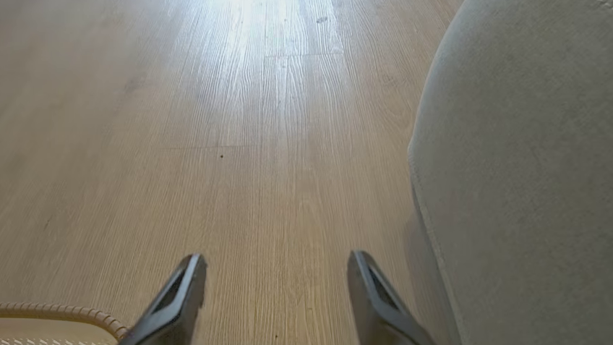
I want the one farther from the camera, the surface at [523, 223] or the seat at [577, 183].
the surface at [523, 223]
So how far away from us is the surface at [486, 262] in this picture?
approximately 10.4 inches
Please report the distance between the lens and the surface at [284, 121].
approximately 26.1 inches
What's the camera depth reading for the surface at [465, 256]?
approximately 11.5 inches
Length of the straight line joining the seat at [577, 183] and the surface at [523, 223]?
approximately 1.8 inches
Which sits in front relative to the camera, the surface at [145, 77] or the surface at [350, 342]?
the surface at [350, 342]
